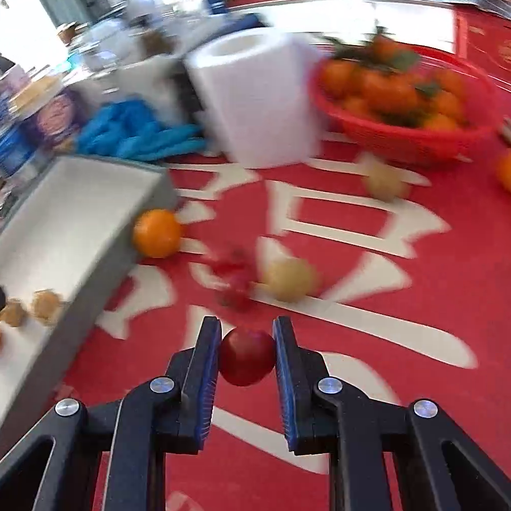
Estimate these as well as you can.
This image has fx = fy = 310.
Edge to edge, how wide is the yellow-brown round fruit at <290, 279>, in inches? 1 inch
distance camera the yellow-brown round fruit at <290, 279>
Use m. 0.17 metres
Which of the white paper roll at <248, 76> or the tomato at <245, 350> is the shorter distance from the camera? the tomato
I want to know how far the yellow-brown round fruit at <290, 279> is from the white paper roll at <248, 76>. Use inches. 5 inches
